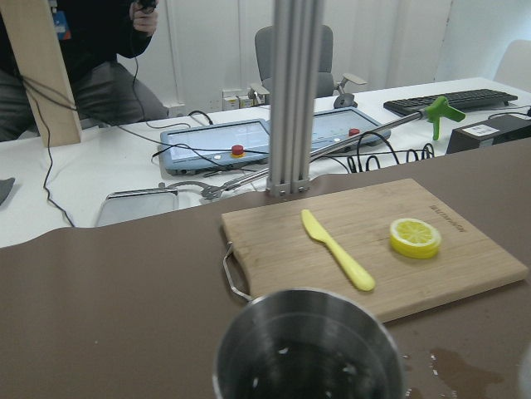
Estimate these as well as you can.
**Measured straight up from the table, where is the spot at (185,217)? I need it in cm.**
0.0

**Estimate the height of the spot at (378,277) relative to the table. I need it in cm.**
1.6

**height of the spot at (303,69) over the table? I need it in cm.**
20.2

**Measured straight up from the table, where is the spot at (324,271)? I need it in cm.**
1.5

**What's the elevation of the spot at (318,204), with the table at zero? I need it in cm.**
1.6

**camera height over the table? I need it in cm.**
34.0

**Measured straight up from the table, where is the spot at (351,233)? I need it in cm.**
1.6

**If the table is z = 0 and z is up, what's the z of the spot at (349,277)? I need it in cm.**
1.7

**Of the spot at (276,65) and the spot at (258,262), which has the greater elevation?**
spot at (276,65)

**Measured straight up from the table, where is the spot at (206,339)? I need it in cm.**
0.0

